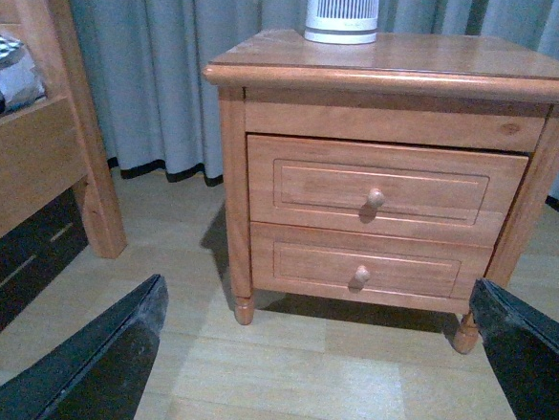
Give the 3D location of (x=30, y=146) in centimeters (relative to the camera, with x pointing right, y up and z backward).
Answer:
(-41.1, 10.4, -62.8)

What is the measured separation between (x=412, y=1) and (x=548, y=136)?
1.862 ft

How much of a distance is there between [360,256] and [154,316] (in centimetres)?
49.9

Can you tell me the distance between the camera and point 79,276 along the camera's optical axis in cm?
83.0

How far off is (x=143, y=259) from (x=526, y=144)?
2.528 feet

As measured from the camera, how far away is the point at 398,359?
0.661 meters

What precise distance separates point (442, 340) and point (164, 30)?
95.0cm

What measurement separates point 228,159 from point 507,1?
2.497ft

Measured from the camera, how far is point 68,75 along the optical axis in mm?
659

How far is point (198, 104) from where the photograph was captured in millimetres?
1123

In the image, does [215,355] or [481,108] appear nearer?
[481,108]

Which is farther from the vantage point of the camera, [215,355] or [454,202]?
[215,355]

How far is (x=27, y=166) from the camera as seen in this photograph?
0.625 m

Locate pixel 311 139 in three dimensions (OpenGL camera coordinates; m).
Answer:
(0.042, 0.091, -0.492)

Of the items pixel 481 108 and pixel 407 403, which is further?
pixel 407 403

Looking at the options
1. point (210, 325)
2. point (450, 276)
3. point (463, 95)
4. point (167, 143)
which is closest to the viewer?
point (463, 95)

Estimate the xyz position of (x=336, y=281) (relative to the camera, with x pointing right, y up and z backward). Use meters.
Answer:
(0.090, -0.112, -0.595)

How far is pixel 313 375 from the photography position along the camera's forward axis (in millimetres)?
633

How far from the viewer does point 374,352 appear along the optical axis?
0.672 m

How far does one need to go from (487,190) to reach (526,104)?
110mm

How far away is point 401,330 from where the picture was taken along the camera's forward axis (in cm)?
71.6

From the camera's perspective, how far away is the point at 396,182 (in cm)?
49.3

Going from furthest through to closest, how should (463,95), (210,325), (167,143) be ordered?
(167,143), (210,325), (463,95)
